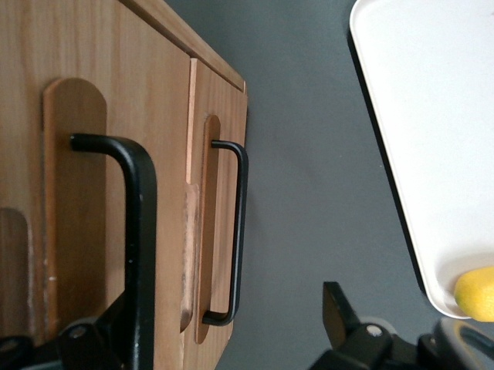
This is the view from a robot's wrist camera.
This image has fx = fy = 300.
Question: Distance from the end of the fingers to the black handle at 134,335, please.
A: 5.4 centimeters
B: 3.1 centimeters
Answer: A

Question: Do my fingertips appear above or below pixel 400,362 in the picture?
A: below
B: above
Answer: B

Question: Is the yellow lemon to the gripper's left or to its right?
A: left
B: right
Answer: B

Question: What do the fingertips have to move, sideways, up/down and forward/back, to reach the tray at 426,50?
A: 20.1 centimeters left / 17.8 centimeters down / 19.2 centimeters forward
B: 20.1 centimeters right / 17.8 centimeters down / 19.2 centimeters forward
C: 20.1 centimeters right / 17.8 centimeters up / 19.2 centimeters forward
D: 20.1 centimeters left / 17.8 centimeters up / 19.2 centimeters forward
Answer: C

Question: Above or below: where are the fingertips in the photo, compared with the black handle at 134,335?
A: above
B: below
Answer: A

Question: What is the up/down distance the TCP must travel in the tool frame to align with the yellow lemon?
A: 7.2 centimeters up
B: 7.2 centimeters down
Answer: B

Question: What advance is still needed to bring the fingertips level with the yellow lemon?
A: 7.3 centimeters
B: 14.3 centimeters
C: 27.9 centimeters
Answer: B

